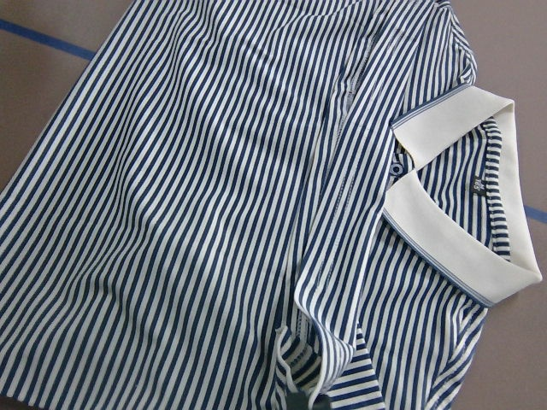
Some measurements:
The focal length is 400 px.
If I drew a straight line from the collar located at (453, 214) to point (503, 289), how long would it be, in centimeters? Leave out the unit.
6.3
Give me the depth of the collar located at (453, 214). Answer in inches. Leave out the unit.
11.9
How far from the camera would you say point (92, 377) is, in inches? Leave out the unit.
8.9
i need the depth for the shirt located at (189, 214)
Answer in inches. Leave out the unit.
10.7
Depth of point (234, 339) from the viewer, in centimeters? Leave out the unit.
24.0
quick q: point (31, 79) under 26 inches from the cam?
Yes
